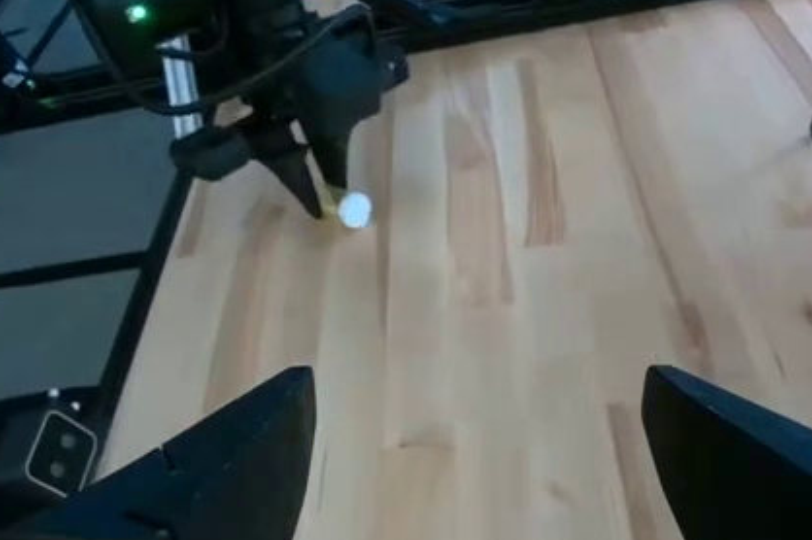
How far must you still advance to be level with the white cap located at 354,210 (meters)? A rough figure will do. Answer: 0.38 meters
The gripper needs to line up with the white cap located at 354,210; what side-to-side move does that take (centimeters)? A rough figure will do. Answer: 7 centimeters left
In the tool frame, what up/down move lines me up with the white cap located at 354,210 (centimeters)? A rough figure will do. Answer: 6 centimeters down
